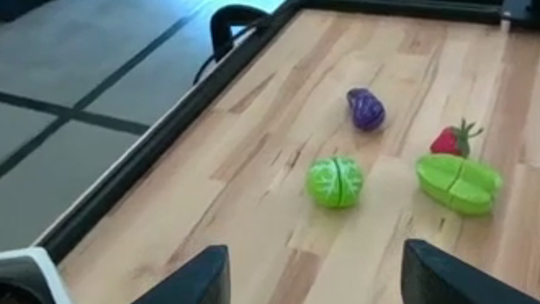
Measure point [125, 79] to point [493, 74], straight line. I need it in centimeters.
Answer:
About 216.1cm apart.
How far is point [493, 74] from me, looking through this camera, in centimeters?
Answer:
I'd estimate 67.2cm.
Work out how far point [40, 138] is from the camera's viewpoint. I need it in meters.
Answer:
Estimated at 2.248m.
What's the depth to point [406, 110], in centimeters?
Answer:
63.0cm.
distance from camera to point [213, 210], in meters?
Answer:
That's 0.525m.
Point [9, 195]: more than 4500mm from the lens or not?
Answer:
no
